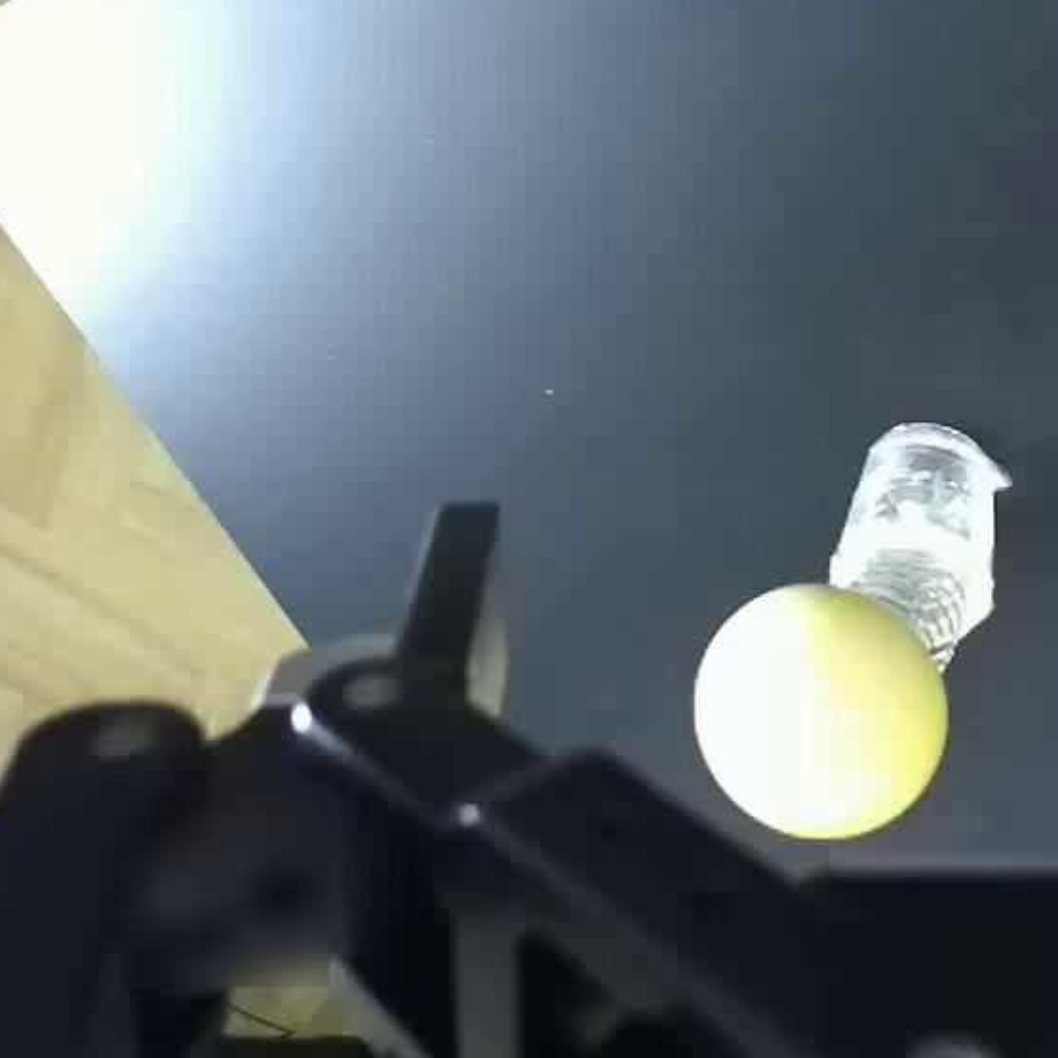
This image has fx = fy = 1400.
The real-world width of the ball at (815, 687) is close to 7.0 centimeters.
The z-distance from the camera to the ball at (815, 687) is 38.0 centimeters.
